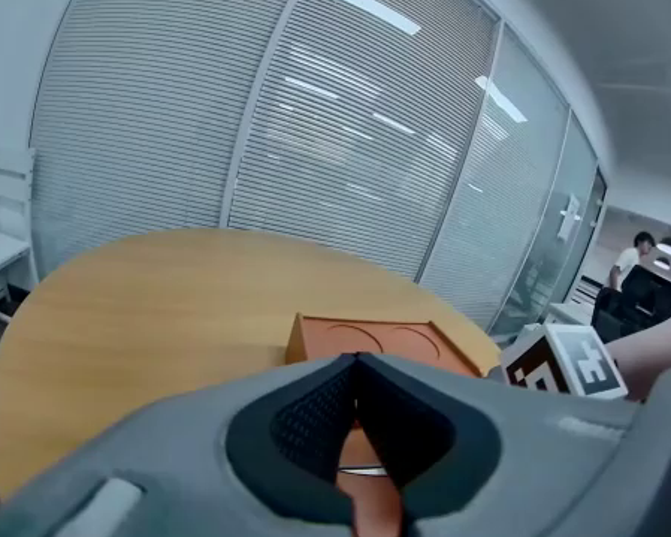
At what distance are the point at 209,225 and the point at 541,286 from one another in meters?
3.071

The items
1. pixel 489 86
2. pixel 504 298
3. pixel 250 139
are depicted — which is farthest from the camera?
pixel 504 298

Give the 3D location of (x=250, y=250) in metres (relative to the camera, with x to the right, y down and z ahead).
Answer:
(-0.257, -0.051, 0.666)

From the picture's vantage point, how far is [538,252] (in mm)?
1665

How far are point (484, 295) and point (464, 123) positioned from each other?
1351 mm

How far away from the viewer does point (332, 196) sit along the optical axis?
0.994 m

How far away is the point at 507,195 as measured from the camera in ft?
4.170

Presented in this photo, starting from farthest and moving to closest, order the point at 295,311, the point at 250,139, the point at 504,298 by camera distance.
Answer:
the point at 504,298 > the point at 250,139 > the point at 295,311

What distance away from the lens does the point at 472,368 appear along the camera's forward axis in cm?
28.7

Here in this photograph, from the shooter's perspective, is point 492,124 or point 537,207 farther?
point 537,207

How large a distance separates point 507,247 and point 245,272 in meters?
1.846

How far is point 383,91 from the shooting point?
829 mm

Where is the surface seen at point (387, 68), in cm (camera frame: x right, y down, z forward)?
(21.8, -91.3, 77.9)

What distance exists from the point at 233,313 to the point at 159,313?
122mm

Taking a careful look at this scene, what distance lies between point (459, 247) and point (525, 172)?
824 mm

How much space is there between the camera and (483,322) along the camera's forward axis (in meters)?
1.806

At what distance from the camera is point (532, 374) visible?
0.400 ft

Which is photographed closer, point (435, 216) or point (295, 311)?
point (295, 311)

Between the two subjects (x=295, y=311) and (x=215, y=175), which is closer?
(x=295, y=311)

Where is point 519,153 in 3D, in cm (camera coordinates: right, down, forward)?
(128.3, -79.3, 115.1)

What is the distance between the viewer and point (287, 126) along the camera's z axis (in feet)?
2.675

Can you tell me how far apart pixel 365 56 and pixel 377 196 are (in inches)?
26.15

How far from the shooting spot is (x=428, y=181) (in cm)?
107.9
